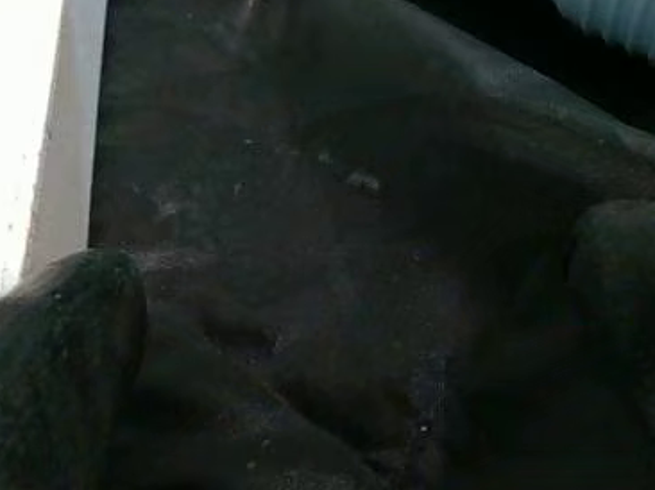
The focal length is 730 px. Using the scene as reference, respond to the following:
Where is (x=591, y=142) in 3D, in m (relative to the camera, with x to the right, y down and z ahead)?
(0.050, -0.020, 0.139)

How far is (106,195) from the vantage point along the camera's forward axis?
0.141 meters

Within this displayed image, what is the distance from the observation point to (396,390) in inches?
4.76

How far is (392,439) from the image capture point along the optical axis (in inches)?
4.61

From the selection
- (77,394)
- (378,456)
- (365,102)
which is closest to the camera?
(77,394)

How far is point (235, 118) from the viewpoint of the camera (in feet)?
0.518

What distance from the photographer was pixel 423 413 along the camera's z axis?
0.394ft

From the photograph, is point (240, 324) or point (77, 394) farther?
point (240, 324)

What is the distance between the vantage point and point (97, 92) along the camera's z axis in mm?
147

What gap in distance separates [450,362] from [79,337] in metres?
0.068

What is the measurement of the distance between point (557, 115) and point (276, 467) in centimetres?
8.2

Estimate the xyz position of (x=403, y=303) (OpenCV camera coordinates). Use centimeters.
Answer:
(1.4, 1.0, 13.2)

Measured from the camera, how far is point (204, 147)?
0.153m

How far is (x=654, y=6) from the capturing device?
15.2 centimetres

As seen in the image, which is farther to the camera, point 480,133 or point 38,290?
point 480,133

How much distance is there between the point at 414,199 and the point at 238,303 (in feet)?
0.133

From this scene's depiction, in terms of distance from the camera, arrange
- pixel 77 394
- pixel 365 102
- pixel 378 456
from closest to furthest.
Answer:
pixel 77 394, pixel 378 456, pixel 365 102

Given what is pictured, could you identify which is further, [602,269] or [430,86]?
[430,86]

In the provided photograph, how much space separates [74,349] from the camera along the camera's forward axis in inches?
2.97

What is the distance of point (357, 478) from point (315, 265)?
0.133 feet

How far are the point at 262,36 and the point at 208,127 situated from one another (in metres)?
0.032

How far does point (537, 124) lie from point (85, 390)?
0.098 meters

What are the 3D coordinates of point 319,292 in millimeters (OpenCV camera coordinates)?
(-2, 8, 133)
